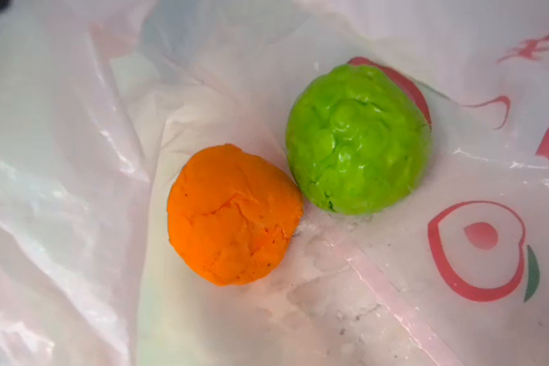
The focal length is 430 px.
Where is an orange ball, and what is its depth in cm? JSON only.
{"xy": [234, 207], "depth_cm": 20.9}
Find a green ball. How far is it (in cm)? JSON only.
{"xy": [357, 136], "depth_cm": 19.7}
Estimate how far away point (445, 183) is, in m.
0.23
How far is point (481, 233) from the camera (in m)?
0.22
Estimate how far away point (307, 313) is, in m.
0.24
